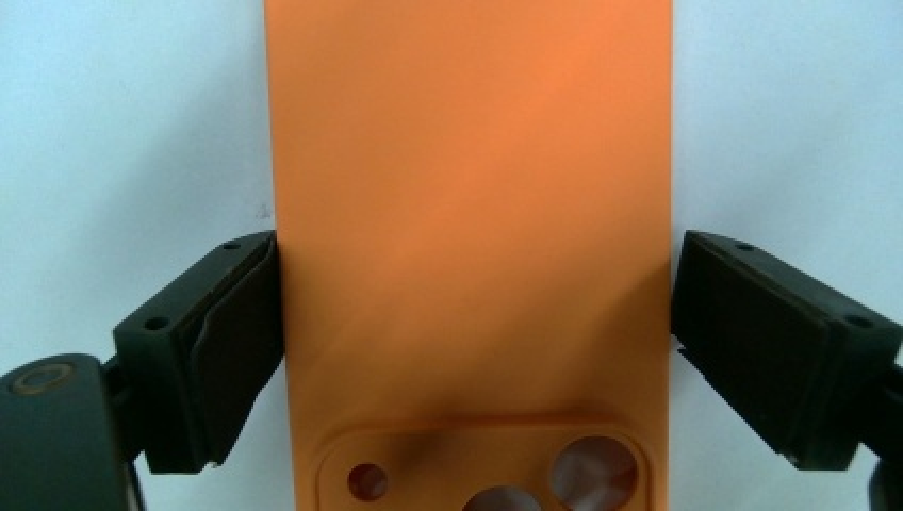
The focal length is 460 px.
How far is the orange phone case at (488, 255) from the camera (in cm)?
8.2
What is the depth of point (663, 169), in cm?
8.1
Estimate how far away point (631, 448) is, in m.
0.082
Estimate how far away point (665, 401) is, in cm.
8.4
